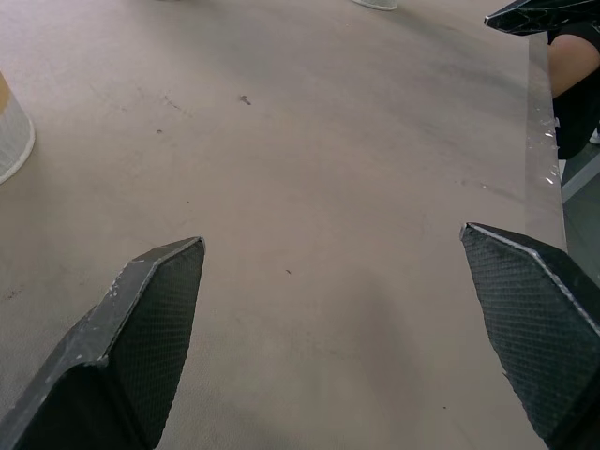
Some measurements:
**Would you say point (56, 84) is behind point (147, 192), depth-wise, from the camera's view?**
Yes.

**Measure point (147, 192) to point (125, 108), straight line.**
Around 55 millimetres.

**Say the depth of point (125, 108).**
Around 165 millimetres.

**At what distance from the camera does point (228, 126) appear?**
Around 173 millimetres.

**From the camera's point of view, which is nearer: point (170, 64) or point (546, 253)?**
Point (546, 253).

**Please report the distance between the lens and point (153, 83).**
Around 182 millimetres.

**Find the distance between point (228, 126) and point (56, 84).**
Around 78 millimetres.

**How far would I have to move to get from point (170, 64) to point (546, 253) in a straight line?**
Around 196 millimetres.

